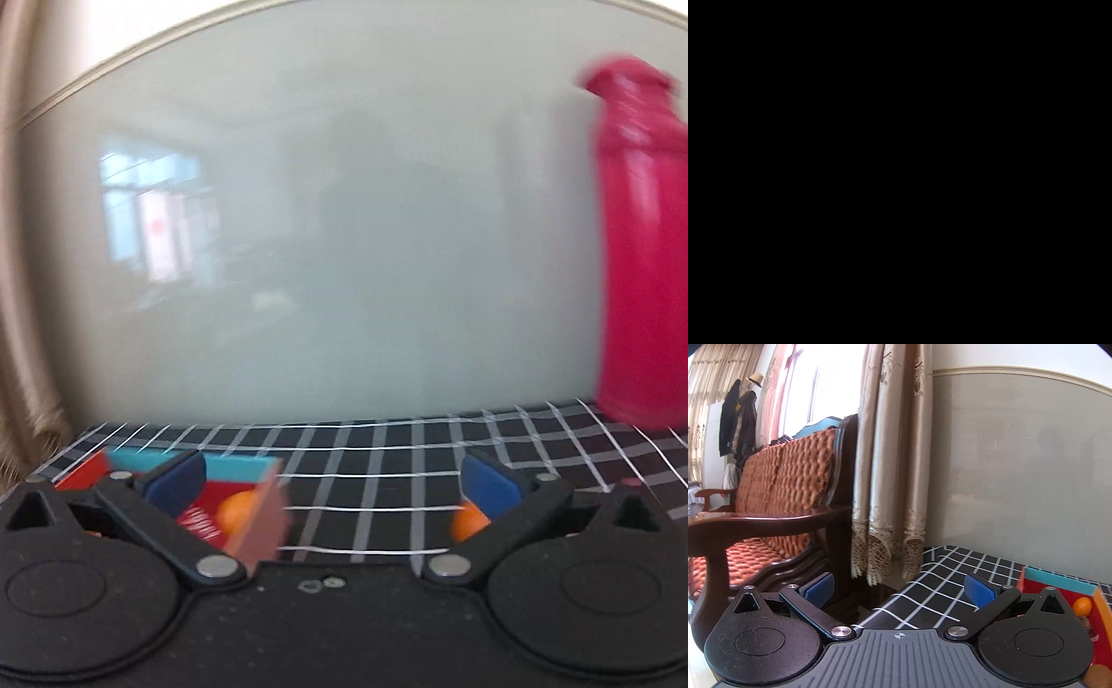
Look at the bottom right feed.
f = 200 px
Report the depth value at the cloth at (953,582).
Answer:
34.7 centimetres
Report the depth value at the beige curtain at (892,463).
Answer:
50.3 centimetres
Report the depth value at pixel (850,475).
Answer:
63.0 centimetres
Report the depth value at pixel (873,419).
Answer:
48.7 centimetres
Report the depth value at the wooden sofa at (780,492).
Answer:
78.6 centimetres
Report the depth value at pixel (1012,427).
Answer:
43.9 centimetres
